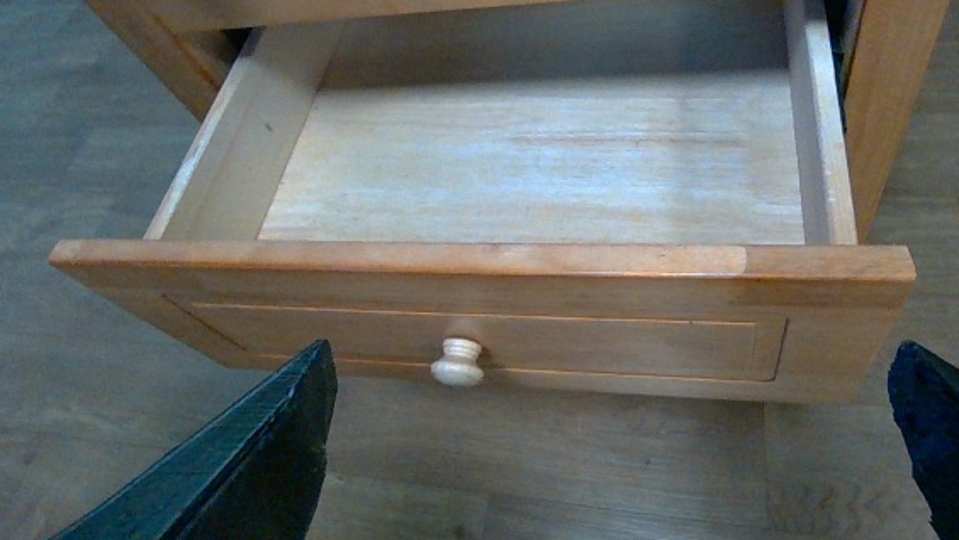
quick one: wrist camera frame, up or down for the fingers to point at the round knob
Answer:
down
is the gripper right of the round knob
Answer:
Yep
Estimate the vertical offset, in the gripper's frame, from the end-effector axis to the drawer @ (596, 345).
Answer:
Down by 13.5 cm
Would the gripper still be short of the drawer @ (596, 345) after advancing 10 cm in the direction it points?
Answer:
Yep
